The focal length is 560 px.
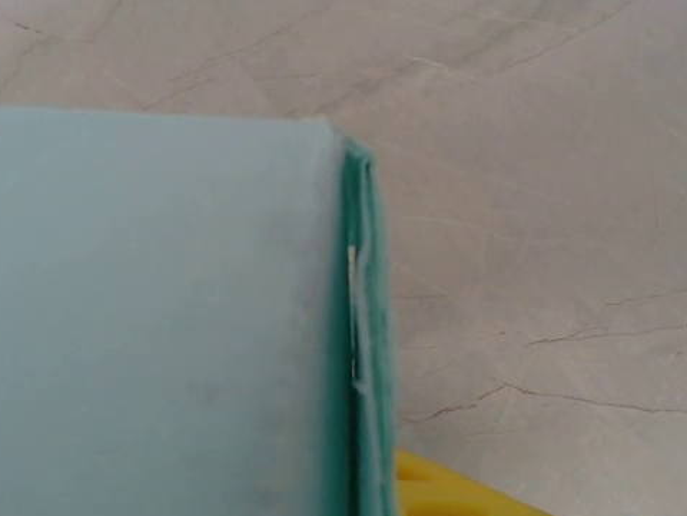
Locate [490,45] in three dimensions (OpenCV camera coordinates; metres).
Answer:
(0.053, -0.077, 0.205)

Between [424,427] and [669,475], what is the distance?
0.077 metres

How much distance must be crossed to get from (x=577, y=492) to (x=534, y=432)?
0.073 ft

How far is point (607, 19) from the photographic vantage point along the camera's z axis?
195 millimetres

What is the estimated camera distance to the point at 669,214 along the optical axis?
18.2 cm

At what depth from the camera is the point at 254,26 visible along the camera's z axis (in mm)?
234

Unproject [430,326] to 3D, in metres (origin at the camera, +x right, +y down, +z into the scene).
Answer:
(0.031, 0.024, 0.199)

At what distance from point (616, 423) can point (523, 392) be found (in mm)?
30

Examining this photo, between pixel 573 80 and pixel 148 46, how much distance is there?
0.177 metres

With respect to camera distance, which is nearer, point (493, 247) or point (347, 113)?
point (493, 247)

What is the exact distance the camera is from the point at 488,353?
0.192m

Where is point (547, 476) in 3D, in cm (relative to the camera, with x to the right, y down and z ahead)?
(6.7, 7.1, 18.2)

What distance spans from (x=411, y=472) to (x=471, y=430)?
118 millimetres

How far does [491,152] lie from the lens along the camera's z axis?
20.1 cm

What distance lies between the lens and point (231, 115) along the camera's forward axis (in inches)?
9.13

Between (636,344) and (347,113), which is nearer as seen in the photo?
(636,344)

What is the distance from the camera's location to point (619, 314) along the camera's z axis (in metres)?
0.183

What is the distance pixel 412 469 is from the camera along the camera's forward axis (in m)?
0.083

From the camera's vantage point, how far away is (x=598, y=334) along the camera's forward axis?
0.183 metres
